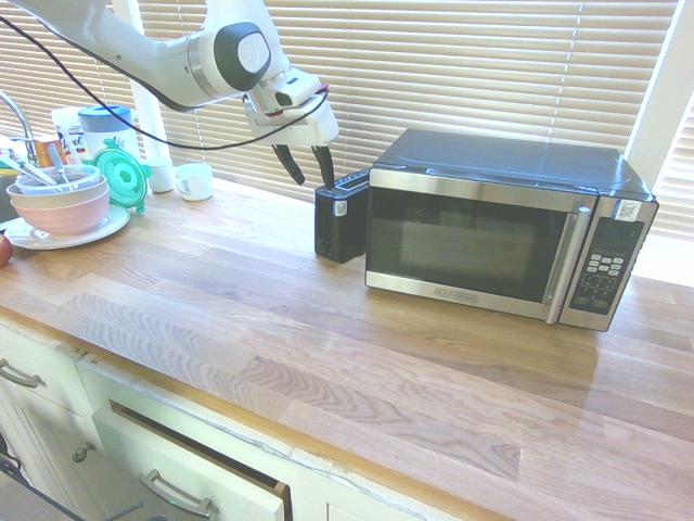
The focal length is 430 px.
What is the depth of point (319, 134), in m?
0.695
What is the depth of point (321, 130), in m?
0.683
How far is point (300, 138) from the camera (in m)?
0.735
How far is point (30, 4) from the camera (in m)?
0.396
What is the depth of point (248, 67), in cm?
58.3
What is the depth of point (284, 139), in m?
0.766
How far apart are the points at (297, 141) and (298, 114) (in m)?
0.062
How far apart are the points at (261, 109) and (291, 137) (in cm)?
7.2
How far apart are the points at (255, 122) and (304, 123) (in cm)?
13.1
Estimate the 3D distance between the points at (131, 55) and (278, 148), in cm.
29.8
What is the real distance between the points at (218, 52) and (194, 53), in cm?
3.9
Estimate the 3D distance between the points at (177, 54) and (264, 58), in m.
0.117
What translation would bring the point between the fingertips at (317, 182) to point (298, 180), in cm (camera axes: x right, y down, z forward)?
-3.8, -0.7, 1.7
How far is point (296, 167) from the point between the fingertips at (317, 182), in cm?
5.1
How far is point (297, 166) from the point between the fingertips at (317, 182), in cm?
5.1
